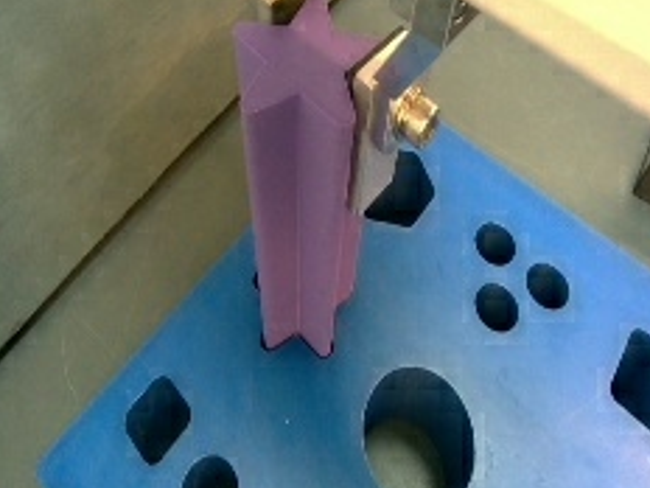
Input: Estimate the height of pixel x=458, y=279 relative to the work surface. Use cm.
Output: 4.7 cm
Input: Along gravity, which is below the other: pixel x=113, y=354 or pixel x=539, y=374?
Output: pixel x=113, y=354
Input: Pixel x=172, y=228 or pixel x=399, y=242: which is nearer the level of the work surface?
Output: pixel x=172, y=228
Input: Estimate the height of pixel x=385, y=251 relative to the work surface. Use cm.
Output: 4.9 cm
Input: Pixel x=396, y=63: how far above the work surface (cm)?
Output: 15.6 cm
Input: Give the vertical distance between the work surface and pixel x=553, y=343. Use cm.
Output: 5.0 cm
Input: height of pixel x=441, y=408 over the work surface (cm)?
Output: 3.5 cm
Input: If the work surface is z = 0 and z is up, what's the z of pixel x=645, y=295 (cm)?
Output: 5.1 cm
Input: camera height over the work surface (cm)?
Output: 22.7 cm
